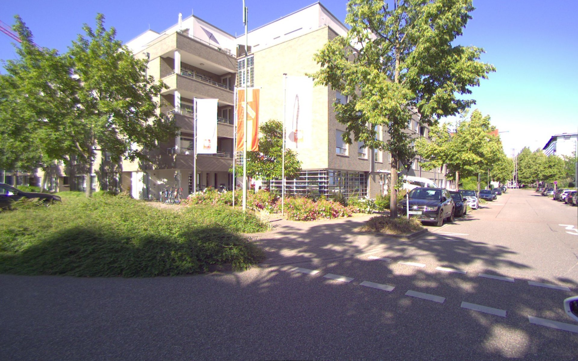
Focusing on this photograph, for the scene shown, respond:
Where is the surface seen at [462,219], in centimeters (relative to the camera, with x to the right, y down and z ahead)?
(856, 176, 1482)

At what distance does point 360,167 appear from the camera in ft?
84.7

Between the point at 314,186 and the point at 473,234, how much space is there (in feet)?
43.2

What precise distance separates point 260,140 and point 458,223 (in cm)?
1014

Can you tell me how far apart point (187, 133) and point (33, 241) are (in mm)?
20664

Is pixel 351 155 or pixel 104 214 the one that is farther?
pixel 351 155

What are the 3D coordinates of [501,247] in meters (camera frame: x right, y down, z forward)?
(5.48, 1.62, 7.73)

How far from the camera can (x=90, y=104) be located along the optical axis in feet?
58.4

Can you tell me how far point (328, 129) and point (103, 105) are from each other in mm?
13706

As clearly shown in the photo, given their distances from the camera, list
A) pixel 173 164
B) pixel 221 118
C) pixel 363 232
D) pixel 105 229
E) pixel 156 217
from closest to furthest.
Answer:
pixel 105 229
pixel 156 217
pixel 363 232
pixel 173 164
pixel 221 118

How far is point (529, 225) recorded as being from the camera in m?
12.3

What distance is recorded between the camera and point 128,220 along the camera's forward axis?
6.36 meters

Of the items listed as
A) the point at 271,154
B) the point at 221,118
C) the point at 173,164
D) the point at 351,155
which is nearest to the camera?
the point at 271,154

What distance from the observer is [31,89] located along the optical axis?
1455 cm

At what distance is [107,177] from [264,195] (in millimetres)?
22393

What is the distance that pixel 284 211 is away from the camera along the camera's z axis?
543 inches

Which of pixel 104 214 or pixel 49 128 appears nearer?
pixel 104 214

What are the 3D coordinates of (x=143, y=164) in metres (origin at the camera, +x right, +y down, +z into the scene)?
(-12.23, -1.45, 24.50)

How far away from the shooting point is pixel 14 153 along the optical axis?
27.4 meters

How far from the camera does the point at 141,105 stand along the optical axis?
16.0 m

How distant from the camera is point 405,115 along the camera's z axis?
38.6 ft

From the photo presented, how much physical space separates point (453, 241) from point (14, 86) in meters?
21.3

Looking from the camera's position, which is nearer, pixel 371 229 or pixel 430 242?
pixel 430 242
